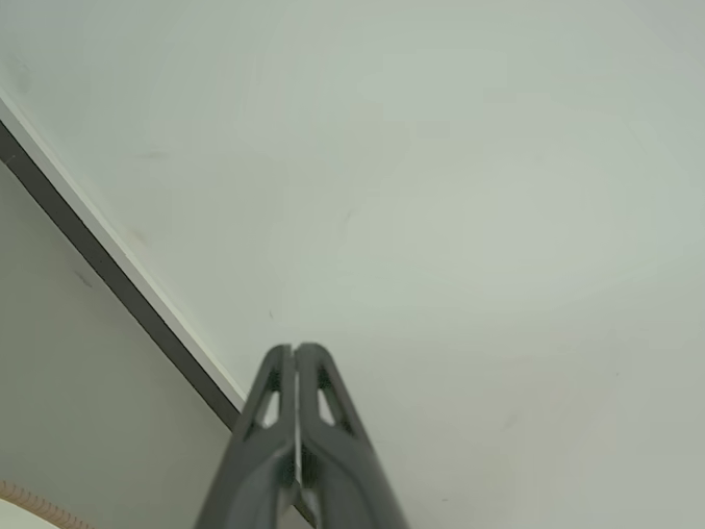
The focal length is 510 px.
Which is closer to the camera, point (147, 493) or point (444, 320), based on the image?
point (147, 493)

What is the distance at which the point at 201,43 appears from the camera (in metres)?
0.597

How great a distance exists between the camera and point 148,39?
0.595 metres

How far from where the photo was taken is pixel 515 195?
2.188 feet

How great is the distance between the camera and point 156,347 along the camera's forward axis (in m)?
0.775

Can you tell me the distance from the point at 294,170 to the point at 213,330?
283 millimetres

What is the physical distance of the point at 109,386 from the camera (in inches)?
25.60

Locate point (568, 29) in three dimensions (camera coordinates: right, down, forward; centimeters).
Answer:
(22.6, -24.7, 59.1)

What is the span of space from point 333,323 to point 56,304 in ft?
1.269

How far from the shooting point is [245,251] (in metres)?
0.706

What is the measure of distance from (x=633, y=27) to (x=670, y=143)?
13.8cm

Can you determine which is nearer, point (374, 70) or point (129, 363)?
point (374, 70)

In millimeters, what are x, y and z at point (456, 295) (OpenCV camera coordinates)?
(142, 44, 725)

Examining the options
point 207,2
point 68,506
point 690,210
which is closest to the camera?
point 68,506

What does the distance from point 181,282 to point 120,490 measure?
302 millimetres

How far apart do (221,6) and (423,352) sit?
52.4cm

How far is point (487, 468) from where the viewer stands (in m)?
0.859

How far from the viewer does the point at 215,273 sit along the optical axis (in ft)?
2.368

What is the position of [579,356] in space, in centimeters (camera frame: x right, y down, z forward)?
(32.3, 13.4, 76.0)

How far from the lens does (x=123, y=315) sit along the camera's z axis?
73.8 cm

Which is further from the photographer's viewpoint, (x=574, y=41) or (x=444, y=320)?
(x=444, y=320)

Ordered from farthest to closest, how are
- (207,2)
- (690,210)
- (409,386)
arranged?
(409,386), (690,210), (207,2)

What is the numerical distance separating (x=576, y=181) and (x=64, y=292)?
2.209 ft
